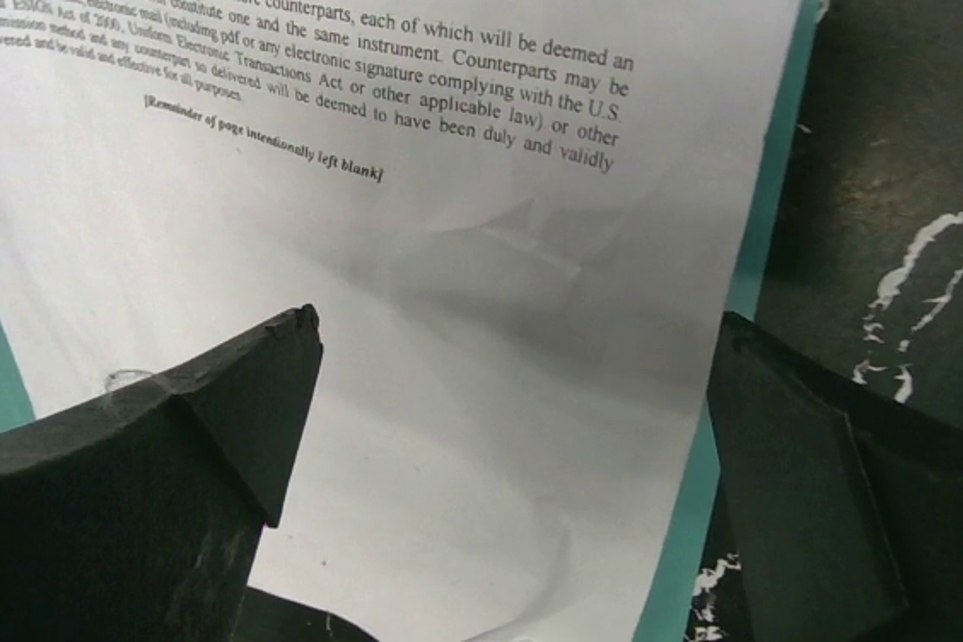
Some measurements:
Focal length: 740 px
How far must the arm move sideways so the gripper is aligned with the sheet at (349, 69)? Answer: Left: 34 mm.
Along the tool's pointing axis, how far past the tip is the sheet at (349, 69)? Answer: 50 mm.
